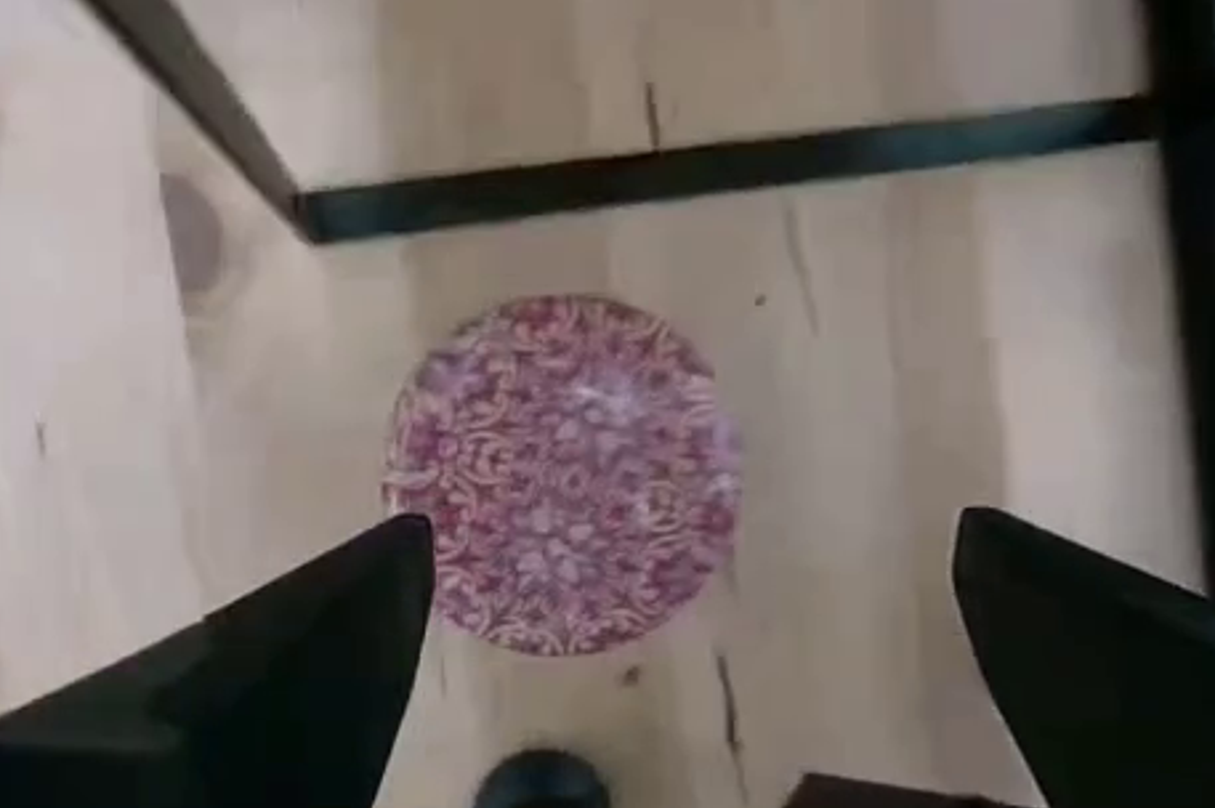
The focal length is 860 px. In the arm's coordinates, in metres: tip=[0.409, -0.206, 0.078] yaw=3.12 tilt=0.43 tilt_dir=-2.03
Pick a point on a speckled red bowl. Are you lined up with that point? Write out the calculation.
Speckled red bowl: at (562, 447)
Where the gripper would land: (638, 514)
Offset right in the image ≈ -0.012 m
Offset up in the image ≈ 0.011 m
Image right, in the arm's axes = (cos(yaw), sin(yaw)) = (cos(3.12), sin(3.12)) = (-1.000, 0.022)
Image up, in the arm's axes = (-sin(yaw), cos(yaw)) = (-0.022, -1.000)
Move = offset right × image right + offset up × image up = -0.012 × (-1.000, 0.022) + 0.011 × (-0.022, -1.000) = (0.012, -0.011) m
Target = tip + move = (0.409, -0.206) + (0.012, -0.011) = (0.421, -0.217) m
Length of the move = √(0.012² + (-0.011)²) = 0.016 m
Lined up (within 0.02 m)? 0.016 < 0.02, so yes
